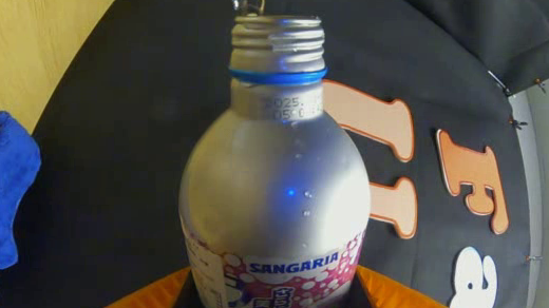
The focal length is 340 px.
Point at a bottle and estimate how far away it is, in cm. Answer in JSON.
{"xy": [272, 205], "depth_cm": 8.1}
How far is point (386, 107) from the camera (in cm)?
71.1
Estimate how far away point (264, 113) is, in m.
0.09
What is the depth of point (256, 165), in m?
0.09
